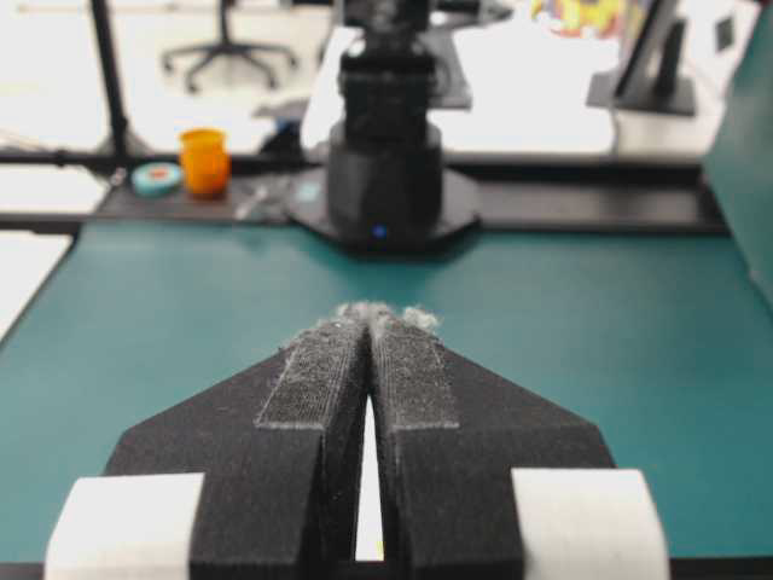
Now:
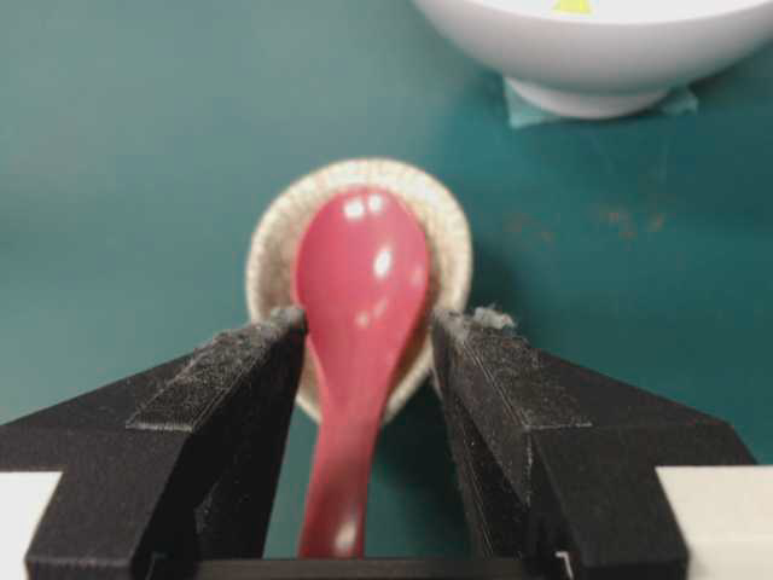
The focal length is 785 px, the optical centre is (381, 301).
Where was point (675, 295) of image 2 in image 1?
out of view
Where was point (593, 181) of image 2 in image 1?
out of view
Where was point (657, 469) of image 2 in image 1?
on the gripper
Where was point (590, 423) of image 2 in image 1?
on the gripper
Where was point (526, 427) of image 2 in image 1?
on the gripper
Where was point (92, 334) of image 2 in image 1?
out of view
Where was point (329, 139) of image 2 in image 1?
out of view
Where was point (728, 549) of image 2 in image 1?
on the gripper
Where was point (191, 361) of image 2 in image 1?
on the gripper
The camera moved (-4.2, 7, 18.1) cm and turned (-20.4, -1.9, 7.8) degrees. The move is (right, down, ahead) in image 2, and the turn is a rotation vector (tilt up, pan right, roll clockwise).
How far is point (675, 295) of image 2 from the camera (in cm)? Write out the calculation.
Match in image 1: out of view, so can't triangulate
Estimated depth ≈ 24.2 cm
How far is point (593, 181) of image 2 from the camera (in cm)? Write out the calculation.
Match in image 1: out of view, so can't triangulate
Estimated depth ≈ 27.3 cm
